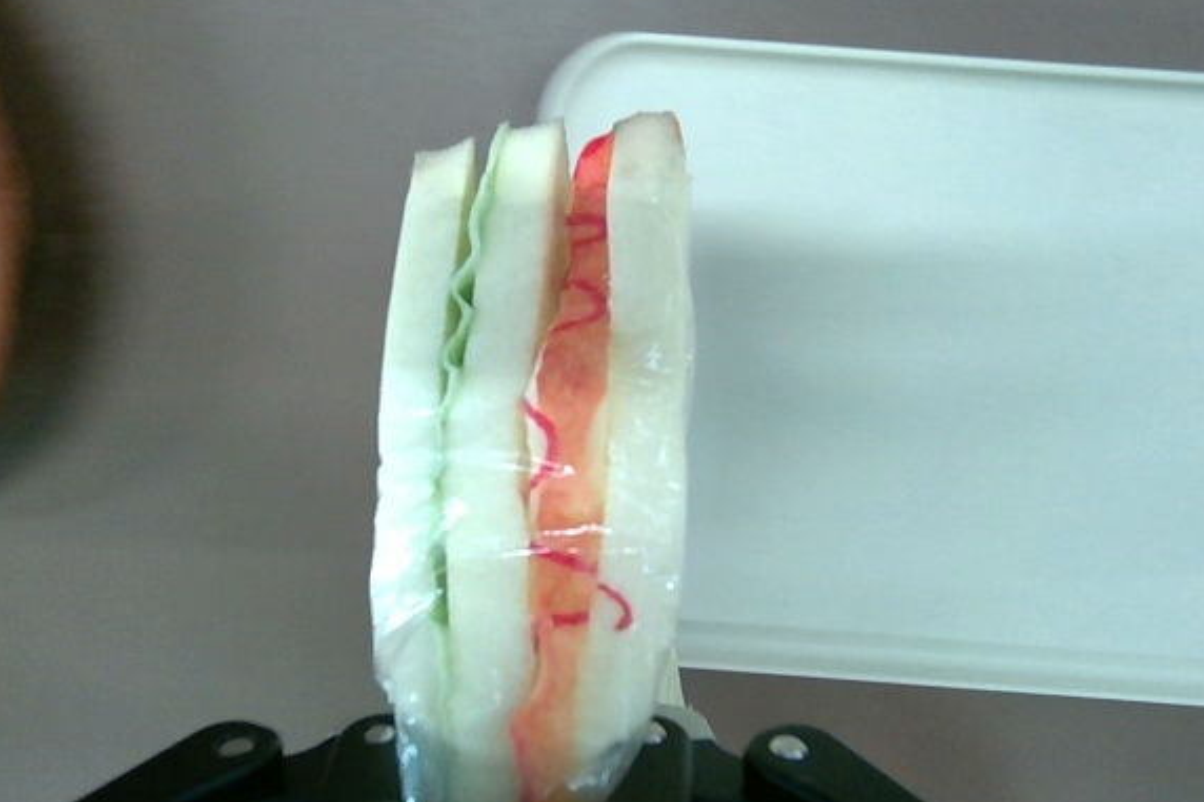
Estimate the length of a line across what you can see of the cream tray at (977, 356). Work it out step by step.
Actual size ≈ 27.2 cm
Edges: (886, 680), (931, 58)
Apparent size = √((931 − 886)² + (680 − 58)²) = 624 px
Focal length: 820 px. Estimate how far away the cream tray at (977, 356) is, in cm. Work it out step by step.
Distance = focal length × actual size ÷ apparent size = 820 × 27.2 ÷ 624 = 35.7 cm
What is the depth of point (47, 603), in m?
0.39
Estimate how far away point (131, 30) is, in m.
0.30
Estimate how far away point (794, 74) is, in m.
0.30
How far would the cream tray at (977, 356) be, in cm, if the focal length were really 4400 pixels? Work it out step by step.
Distance = focal length × actual size ÷ apparent size = 4400 × 27.2 ÷ 624 = 191.8 cm
